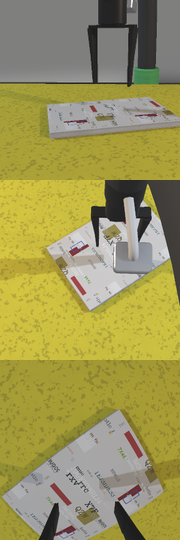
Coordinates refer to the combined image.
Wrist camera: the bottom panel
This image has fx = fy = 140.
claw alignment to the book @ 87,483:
right: 4 mm and up: 11 mm
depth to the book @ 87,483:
212 mm
